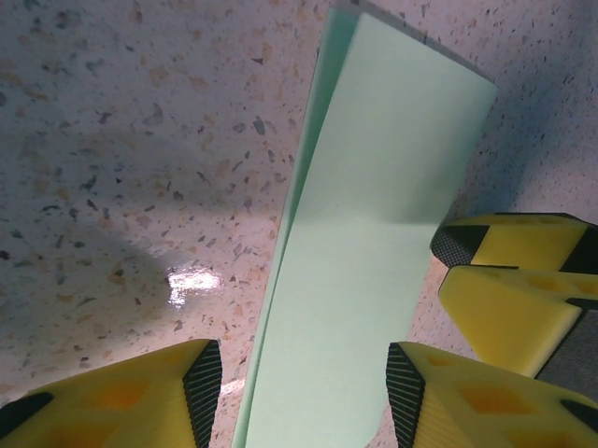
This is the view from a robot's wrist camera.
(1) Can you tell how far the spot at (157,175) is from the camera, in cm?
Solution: 8.5
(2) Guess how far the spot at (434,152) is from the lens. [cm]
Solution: 14.9
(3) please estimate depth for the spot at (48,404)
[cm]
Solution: 5.9
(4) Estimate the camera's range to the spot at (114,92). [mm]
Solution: 74
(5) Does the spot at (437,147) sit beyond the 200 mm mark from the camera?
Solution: nope
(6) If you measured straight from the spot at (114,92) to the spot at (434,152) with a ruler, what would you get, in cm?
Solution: 12.0
